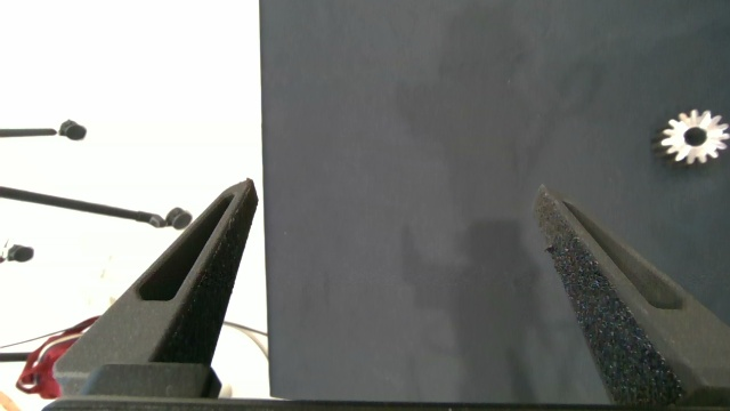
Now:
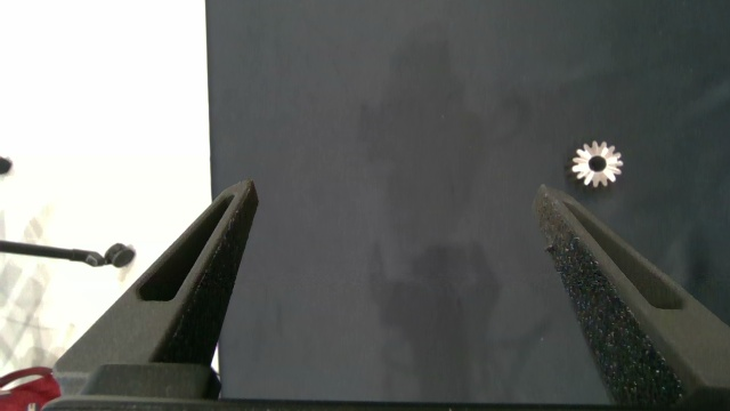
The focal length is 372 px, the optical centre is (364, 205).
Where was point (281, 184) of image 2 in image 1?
[331, 153]
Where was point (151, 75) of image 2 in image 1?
[204, 41]
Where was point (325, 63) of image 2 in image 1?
[380, 23]
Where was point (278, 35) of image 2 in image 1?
out of view
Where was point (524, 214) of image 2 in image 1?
[596, 192]
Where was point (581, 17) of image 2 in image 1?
out of view
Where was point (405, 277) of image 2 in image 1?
[458, 255]
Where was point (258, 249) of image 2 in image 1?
[307, 218]
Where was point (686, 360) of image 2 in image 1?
on the gripper
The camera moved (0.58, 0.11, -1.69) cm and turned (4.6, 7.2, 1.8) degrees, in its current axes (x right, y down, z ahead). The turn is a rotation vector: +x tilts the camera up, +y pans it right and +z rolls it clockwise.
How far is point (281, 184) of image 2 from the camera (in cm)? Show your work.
Match in image 1: (331, 153)
Lens distortion: small
With the camera's turn undone = (331, 153) rotated by (-4.6, -7.2, -1.8) degrees = (282, 184)
Parallax in x = 282 - 281 = 1 px, too small to triangulate
Depth by eye ≈ 43.3 cm
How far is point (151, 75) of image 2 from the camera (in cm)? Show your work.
Match in image 1: (204, 41)
Lens distortion: small
With the camera's turn undone = (204, 41) rotated by (-4.6, -7.2, -1.8) degrees = (147, 72)
Parallax in x = 147 - 151 = -4 px, too small to triangulate
Depth by eye ≈ 48.7 cm
